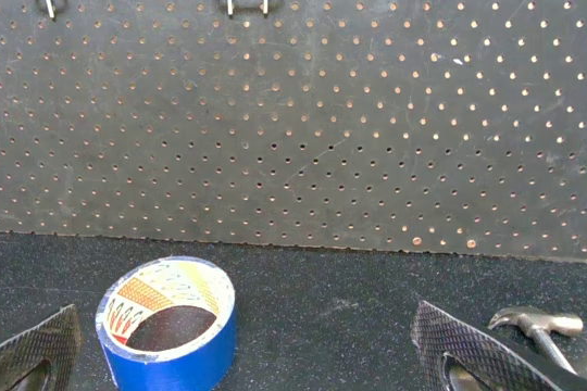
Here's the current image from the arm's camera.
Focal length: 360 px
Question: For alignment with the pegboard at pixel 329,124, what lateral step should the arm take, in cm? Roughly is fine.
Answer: 7 cm to the right

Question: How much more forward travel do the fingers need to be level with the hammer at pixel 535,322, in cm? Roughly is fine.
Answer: approx. 11 cm

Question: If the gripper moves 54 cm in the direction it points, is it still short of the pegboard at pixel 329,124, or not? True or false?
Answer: false

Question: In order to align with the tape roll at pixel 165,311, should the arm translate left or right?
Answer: left

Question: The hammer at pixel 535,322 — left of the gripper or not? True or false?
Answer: false

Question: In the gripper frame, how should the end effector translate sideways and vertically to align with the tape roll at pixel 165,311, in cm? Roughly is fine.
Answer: 7 cm to the left; 15 cm down

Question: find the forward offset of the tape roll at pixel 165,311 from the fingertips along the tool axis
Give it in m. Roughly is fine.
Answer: approx. 0.14 m

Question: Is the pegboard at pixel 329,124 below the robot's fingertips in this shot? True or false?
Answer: false

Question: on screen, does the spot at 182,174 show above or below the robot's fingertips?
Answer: above

